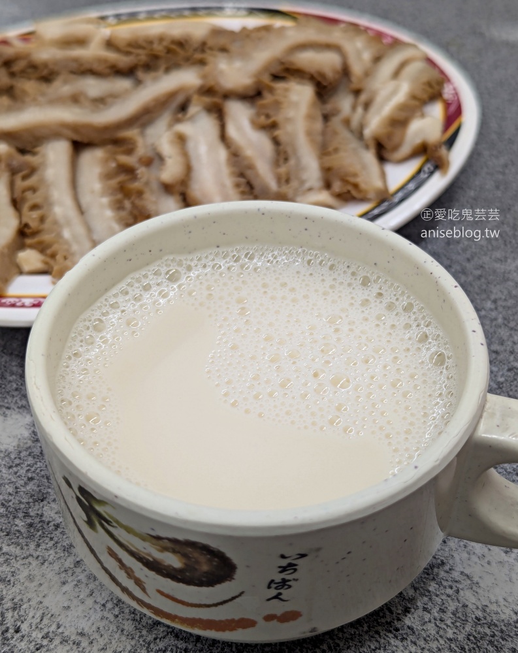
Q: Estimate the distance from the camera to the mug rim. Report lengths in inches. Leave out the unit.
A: 7.9
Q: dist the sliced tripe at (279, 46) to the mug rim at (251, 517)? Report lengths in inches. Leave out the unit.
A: 11.3
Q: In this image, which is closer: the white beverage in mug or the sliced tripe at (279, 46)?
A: white beverage in mug
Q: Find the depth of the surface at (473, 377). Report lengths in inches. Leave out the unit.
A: 8.7
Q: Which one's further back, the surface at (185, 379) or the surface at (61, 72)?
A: surface at (61, 72)
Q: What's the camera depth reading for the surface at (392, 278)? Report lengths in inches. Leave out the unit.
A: 10.3
